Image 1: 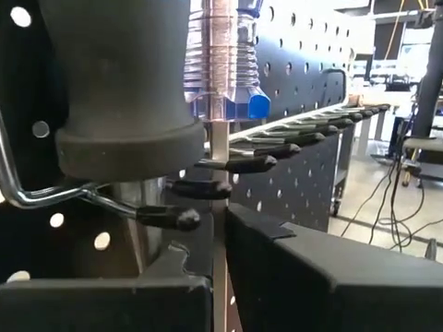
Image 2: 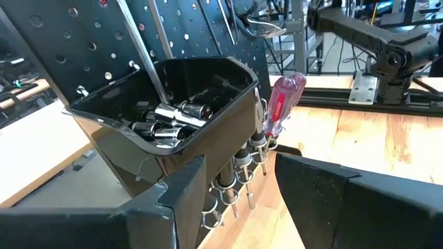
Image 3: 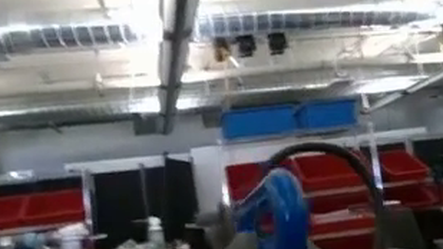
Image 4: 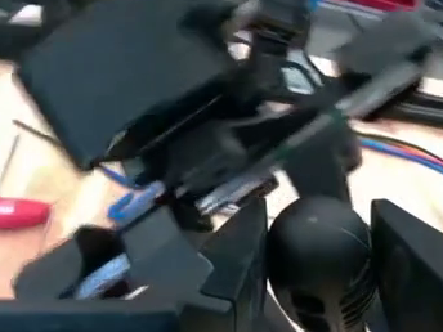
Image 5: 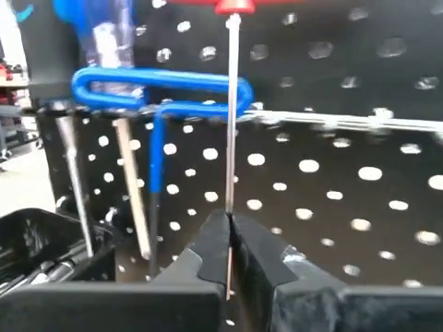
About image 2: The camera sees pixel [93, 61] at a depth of 18.2 cm.
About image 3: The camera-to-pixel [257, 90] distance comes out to 473.5 cm.
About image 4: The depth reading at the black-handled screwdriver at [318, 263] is 9.0 cm.
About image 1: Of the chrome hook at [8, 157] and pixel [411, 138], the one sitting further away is pixel [411, 138].
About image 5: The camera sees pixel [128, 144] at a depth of 16.2 cm.
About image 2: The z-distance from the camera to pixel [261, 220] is 36.5 cm.
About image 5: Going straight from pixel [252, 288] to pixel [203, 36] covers 11.4 cm.
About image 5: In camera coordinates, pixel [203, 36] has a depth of 14.0 cm.
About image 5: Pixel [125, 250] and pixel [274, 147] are 13.9 cm apart.
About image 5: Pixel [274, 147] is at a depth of 14.5 cm.
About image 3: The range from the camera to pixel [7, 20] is 339.7 cm.
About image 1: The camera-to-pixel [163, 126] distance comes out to 6.0 cm.
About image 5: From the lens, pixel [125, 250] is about 21.5 cm away.
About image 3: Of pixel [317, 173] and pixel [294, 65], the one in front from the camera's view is pixel [317, 173].
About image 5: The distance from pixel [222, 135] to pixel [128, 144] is 5.3 cm.
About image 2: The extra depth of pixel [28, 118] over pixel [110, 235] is 115.9 cm.
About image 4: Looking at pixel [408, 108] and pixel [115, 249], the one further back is pixel [408, 108].
